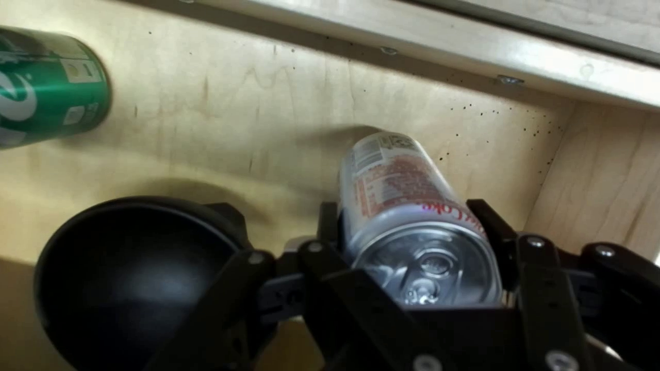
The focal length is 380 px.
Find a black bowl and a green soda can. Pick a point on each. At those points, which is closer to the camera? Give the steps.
Black bowl: at (118, 257), depth ≈ 21.4 cm
Green soda can: at (54, 90), depth ≈ 17.5 cm
Depths: 17.5 < 21.4
Closer: green soda can
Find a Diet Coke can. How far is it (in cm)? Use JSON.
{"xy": [407, 180], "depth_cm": 14.9}
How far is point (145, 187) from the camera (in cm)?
23.9
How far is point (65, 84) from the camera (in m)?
0.18
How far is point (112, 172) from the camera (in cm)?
23.6
